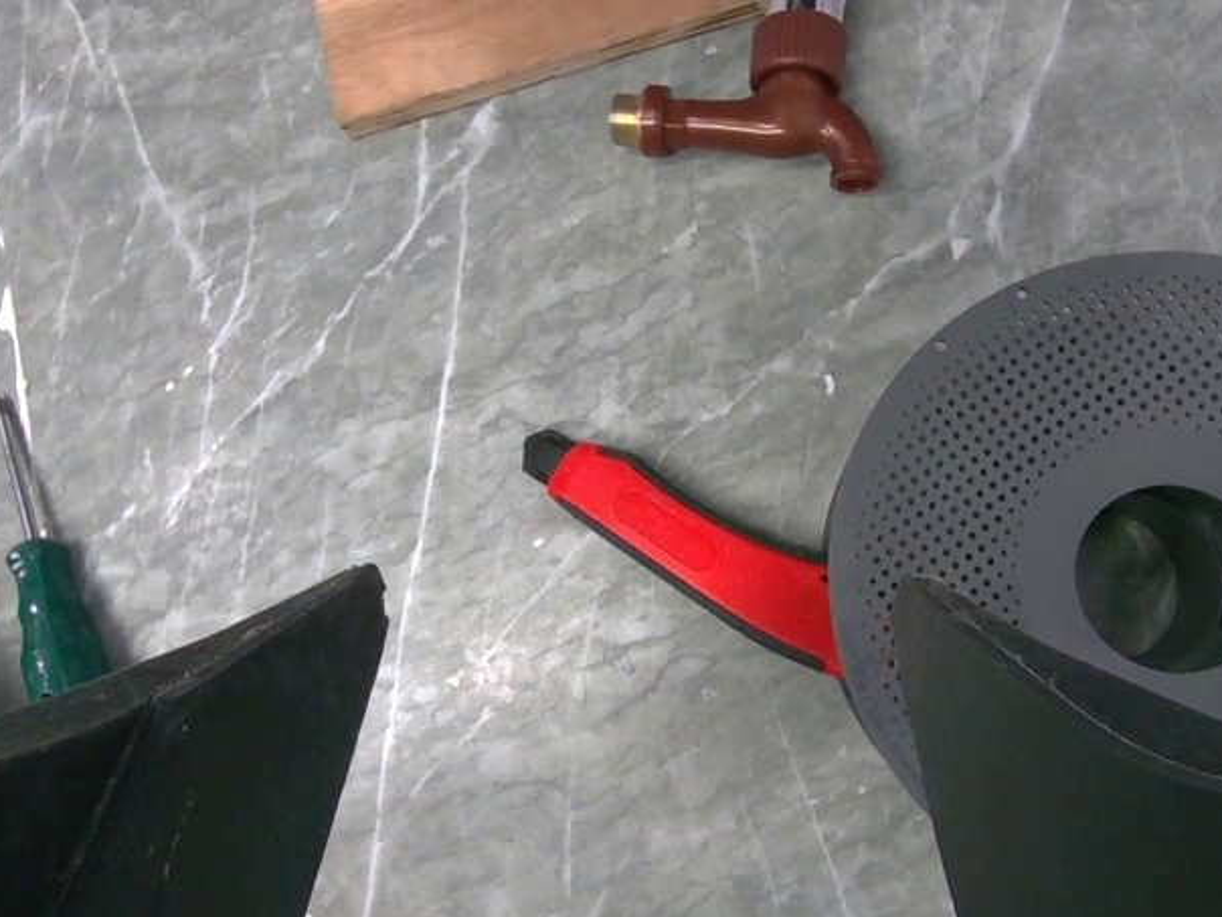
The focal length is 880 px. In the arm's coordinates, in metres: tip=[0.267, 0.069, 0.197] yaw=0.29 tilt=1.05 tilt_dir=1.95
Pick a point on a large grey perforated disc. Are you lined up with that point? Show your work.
Large grey perforated disc: at (1154, 369)
Going straight down, the gripper lands at: (726, 612)
Gap right in the image ≈ 0.134 m
Gap up in the image ≈ 0.071 m
Image right, in the arm's axes = (cos(yaw), sin(yaw)) = (cos(0.29), sin(0.29)) = (0.958, 0.286)
Image up, in the arm's axes = (-sin(yaw), cos(yaw)) = (-0.286, 0.958)
Move = gap right × image right + gap up × image up = 0.134 × (0.958, 0.286) + 0.071 × (-0.286, 0.958) = (0.108, 0.106) m
New position = tip + move = (0.267, 0.069) + (0.108, 0.106) = (0.375, 0.175) m
Length of the move = √(0.108² + 0.106²) = 0.151 m
Lined up (within 0.02 m)? 0.151 ≥ 0.02, so no
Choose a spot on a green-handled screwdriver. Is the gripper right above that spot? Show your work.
Green-handled screwdriver: at (63, 662)
Going straight down, the gripper lands at: (726, 612)
Gap right in the image ≈ -0.259 m
Gap up in the image ≈ -0.020 m
Image right, in the arm's axes = (cos(yaw), sin(yaw)) = (cos(0.29), sin(0.29)) = (0.958, 0.286)
Image up, in the arm's axes = (-sin(yaw), cos(yaw)) = (-0.286, 0.958)
Move = gap right × image right + gap up × image up = -0.259 × (0.958, 0.286) + (-0.020) × (-0.286, 0.958) = (-0.242, -0.093) m
New position = tip + move = (0.267, 0.069) + (-0.242, -0.093) = (0.025, -0.024) m
Length of the move = √((-0.242)² + (-0.093)²) = 0.259 m
Lined up (within 0.02 m)? 0.259 ≥ 0.02, so no
